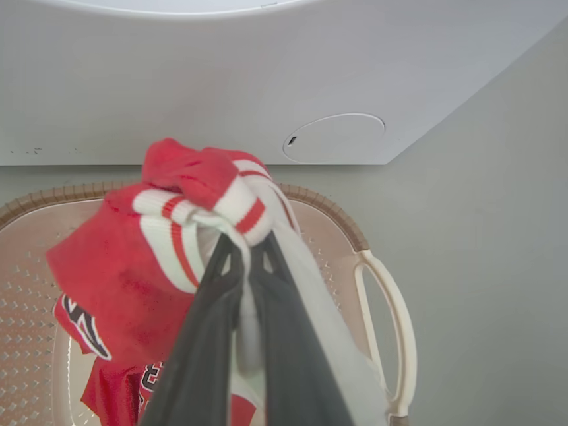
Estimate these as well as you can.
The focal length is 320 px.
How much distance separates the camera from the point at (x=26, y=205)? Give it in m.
~0.214 meters.

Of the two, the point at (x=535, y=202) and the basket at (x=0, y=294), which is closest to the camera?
The basket at (x=0, y=294).

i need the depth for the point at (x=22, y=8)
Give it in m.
~0.175 meters.

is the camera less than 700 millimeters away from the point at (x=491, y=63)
Yes.

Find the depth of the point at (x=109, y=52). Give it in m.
~0.215 meters.

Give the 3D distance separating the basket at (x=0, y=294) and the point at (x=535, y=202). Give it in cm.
~70.5 centimeters.

